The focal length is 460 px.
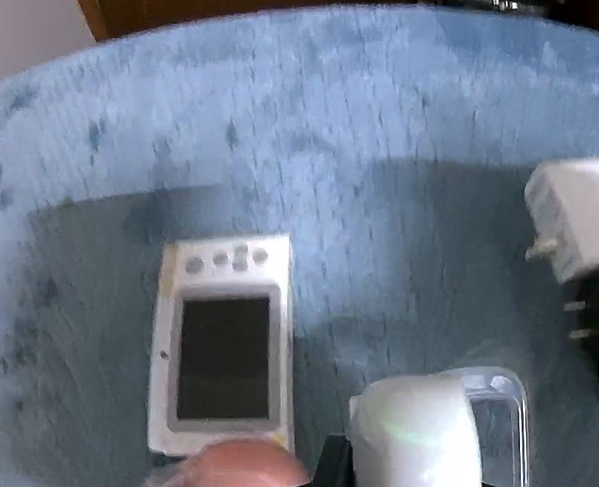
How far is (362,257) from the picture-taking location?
0.202m

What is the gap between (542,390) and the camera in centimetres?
16.7

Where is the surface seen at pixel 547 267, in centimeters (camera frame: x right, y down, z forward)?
(11.4, 0.8, 19.1)

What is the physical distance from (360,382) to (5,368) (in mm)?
184

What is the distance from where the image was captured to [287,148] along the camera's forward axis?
0.232 m

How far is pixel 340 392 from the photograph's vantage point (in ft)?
0.582

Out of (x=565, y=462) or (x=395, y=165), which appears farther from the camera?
(x=395, y=165)

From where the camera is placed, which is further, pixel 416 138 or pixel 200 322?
pixel 416 138

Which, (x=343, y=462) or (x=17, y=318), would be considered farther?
(x=17, y=318)

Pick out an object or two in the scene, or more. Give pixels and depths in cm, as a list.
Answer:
- white-capped case [419, 454]: 7.7 cm

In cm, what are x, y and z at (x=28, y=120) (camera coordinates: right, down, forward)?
(-19.2, -9.3, 27.4)

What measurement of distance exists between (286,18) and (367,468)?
0.280 metres

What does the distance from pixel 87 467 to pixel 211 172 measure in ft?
0.499

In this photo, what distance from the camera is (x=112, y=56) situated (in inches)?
11.30

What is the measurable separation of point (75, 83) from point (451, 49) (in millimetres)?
247

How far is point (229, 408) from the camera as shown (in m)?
0.158

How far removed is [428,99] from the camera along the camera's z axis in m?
0.239

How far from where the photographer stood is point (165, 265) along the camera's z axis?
0.626ft
